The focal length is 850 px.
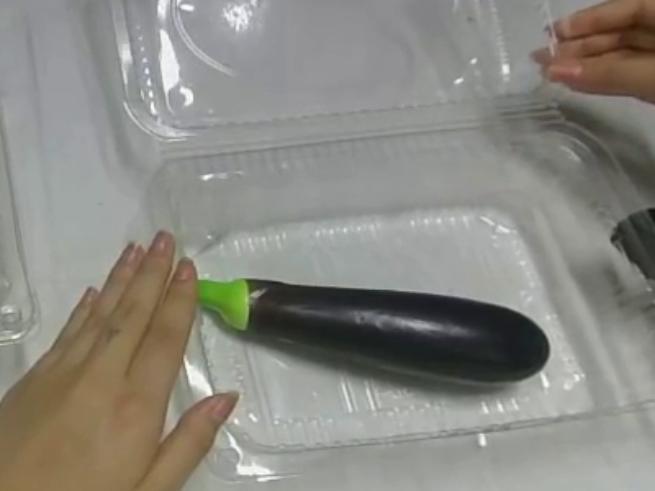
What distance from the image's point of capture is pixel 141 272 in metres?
0.368

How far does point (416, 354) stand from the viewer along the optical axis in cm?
43.3

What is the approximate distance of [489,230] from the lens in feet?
1.648

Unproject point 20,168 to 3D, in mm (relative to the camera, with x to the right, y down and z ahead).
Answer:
(-166, -49, 453)

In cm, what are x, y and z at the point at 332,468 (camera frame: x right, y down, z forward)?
(0.2, 11.5, 41.1)

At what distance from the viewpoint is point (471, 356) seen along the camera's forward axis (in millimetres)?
437

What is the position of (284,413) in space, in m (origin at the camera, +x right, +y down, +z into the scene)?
(-0.020, 0.090, 0.420)

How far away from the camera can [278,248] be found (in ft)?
1.522

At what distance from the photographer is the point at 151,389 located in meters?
0.326

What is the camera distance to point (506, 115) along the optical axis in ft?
1.792

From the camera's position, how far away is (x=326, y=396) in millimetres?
430

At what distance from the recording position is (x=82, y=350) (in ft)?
1.093
